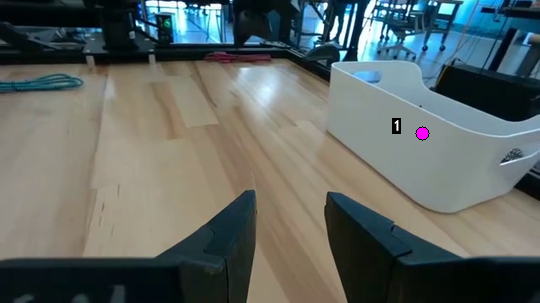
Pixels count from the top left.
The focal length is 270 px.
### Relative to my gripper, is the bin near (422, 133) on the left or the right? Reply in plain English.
For the bin near (422, 133), it's right.

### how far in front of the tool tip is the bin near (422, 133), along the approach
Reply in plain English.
It's 0.122 metres.

